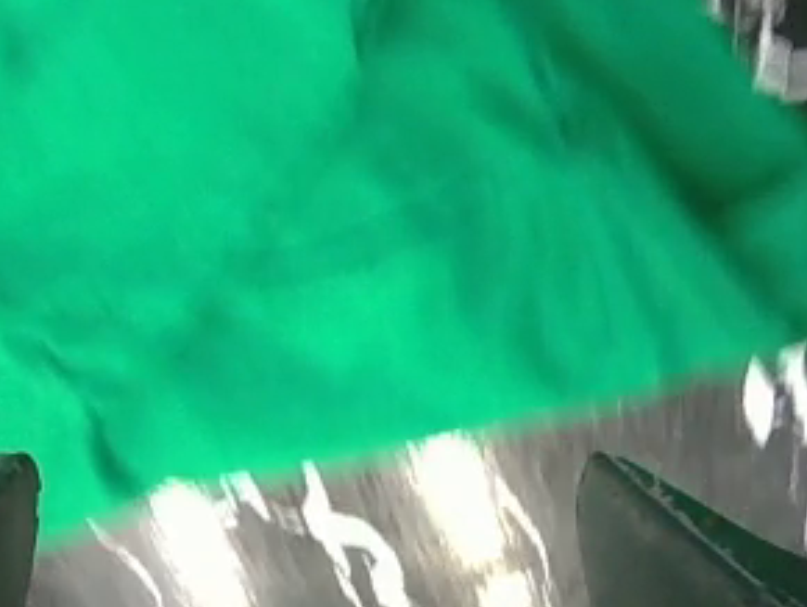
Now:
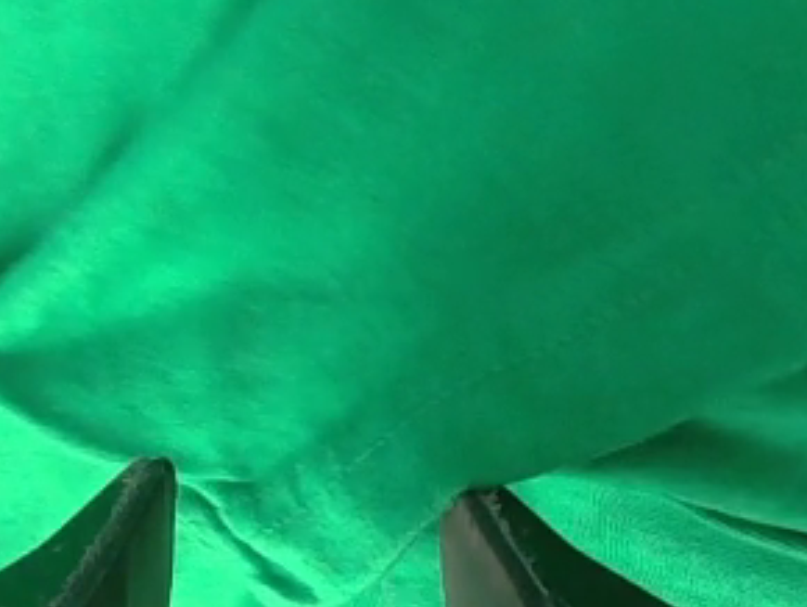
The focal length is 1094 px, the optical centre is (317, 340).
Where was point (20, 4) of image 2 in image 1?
out of view
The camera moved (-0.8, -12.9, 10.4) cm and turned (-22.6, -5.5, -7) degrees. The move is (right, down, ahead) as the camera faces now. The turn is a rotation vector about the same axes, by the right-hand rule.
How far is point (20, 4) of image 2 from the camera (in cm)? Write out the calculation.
Match in image 1: out of view, so can't triangulate
Estimated depth: about 15.5 cm
